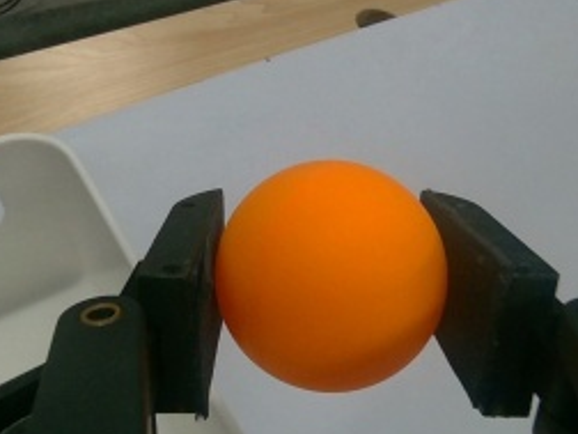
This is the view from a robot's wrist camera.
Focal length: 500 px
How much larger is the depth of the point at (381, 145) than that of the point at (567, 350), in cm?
28.7 cm more distance.

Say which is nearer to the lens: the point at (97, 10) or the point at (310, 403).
Looks like the point at (310, 403).

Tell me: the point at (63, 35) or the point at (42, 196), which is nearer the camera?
That's the point at (42, 196).

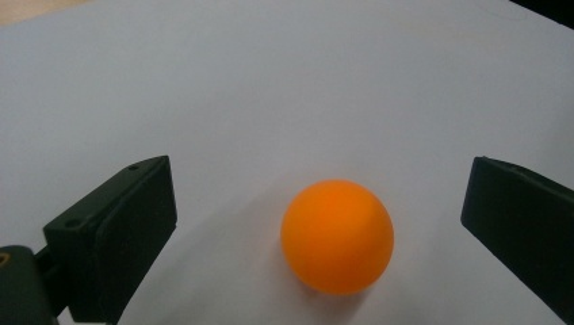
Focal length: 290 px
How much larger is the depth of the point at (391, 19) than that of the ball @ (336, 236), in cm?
14.7 cm more distance.

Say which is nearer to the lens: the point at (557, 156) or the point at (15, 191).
Looks like the point at (15, 191).

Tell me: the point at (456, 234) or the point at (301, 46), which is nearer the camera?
That's the point at (456, 234).

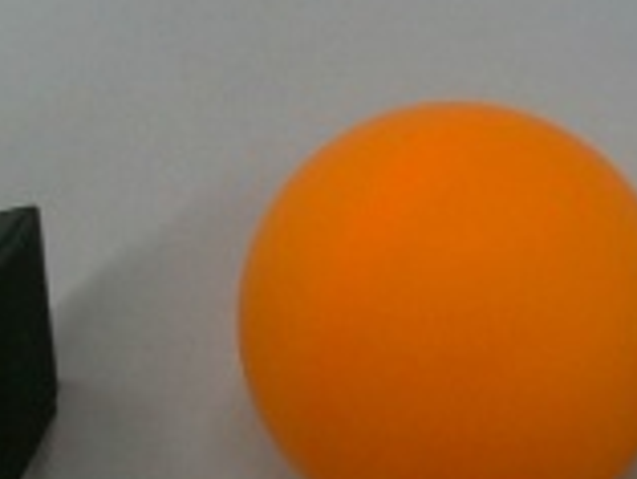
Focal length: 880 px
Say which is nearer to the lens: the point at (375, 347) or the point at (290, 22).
Looks like the point at (375, 347).

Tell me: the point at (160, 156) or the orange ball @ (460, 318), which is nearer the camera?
That's the orange ball @ (460, 318).

